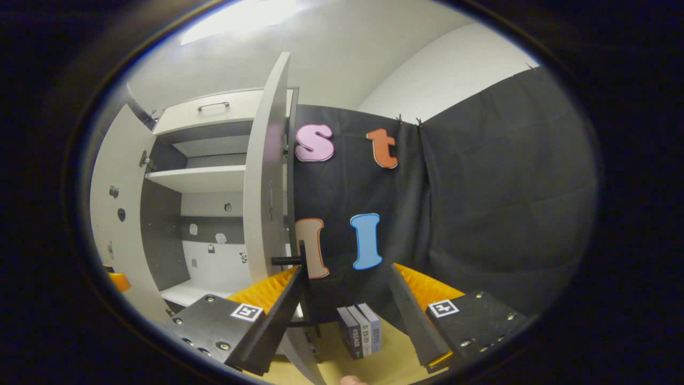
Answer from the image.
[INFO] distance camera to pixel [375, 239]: 27.9 in.
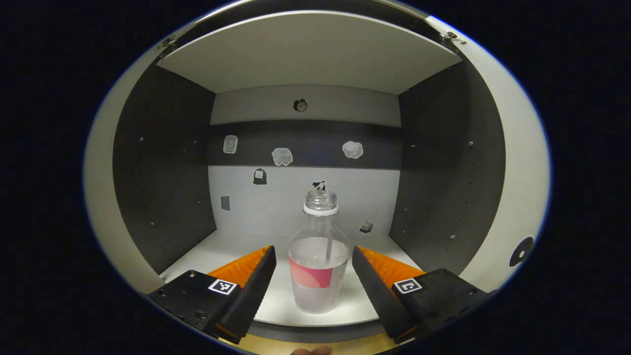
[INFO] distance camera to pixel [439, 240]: 6.9 in.
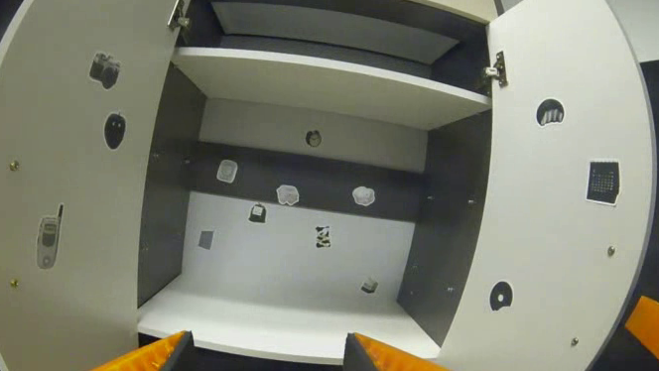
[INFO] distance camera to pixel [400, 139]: 26.1 in.
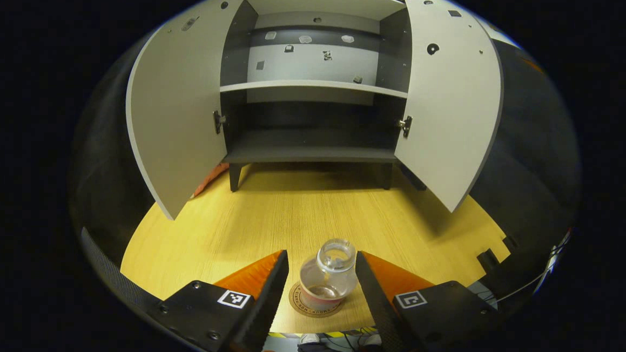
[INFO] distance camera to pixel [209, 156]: 11.7 in.
